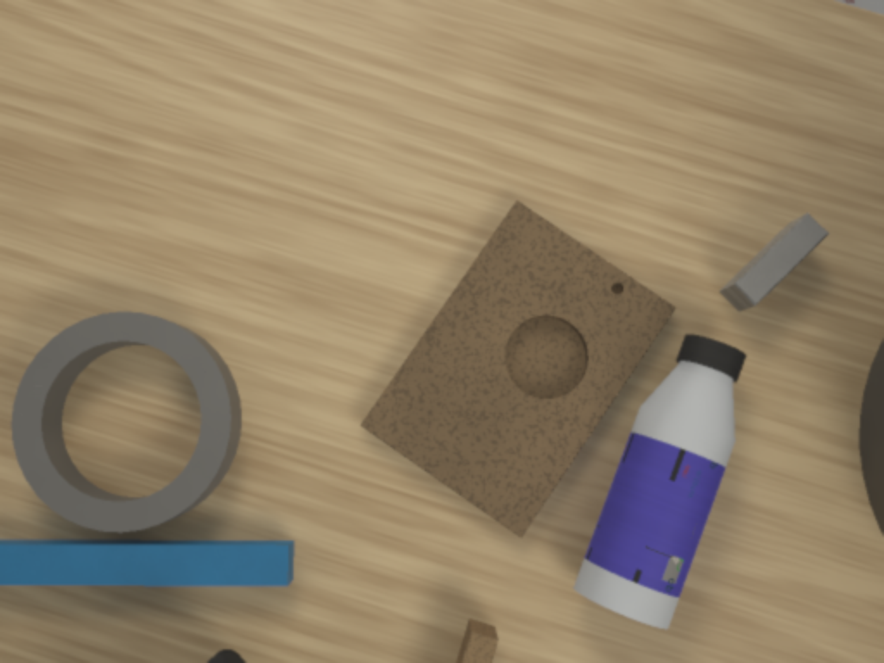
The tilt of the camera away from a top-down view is 5 deg.
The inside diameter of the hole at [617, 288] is 0.6 cm.
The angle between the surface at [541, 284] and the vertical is 90 deg.
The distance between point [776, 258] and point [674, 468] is 11.5 cm.
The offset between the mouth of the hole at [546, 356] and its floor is 0.9 cm.
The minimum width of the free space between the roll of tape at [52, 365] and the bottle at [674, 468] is 17.6 cm.
